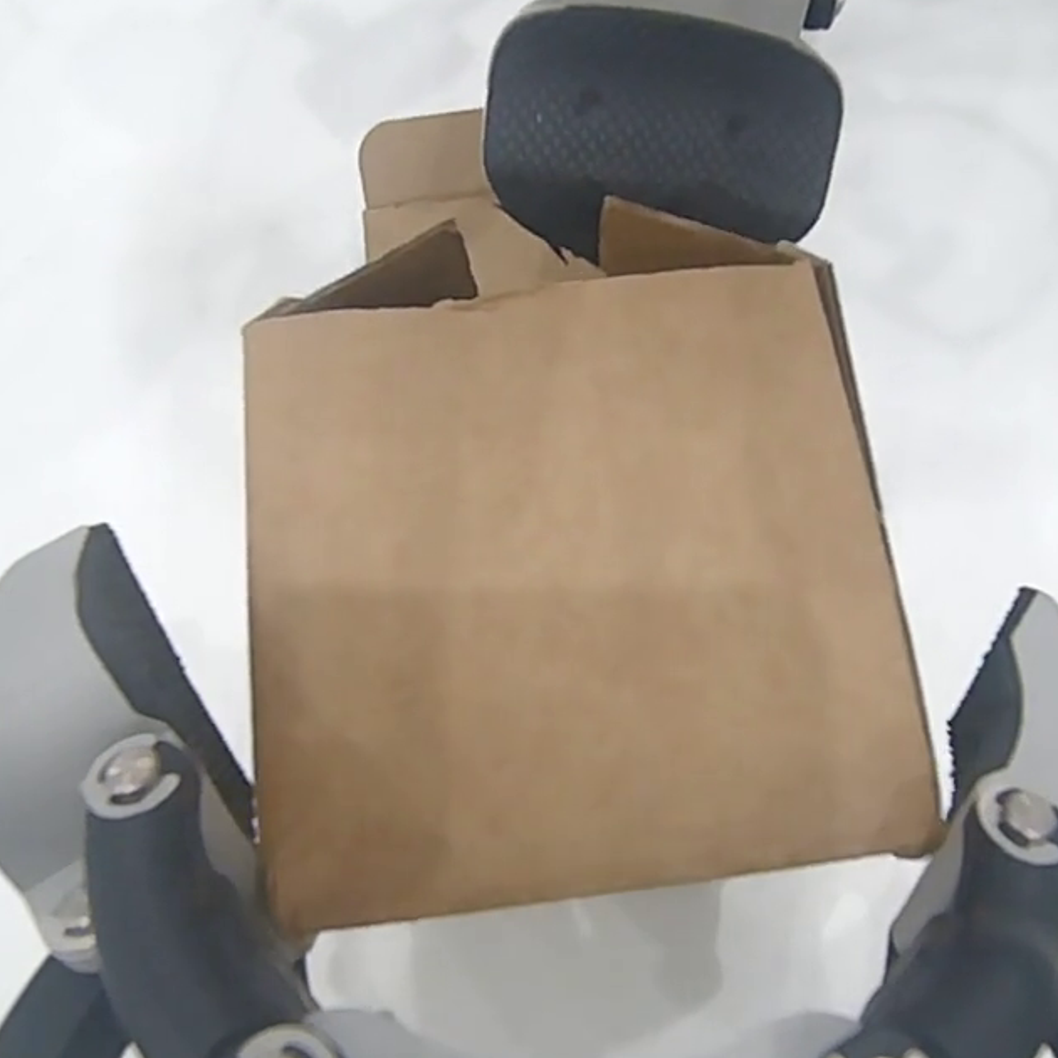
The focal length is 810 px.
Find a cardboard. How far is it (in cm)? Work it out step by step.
Pixel: (580, 625)
Edges: (249, 542), (869, 460)
Size in the image = √((869 - 249)² + (542 - 460)²) = 625 px
Actual size ≈ 7.8 cm
Distance = focal length × actual size / size in the image = 810 × 7.8 / 625 = 10.1 cm
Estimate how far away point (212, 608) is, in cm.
18.2
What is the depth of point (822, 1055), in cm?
5.8
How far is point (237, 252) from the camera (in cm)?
21.0
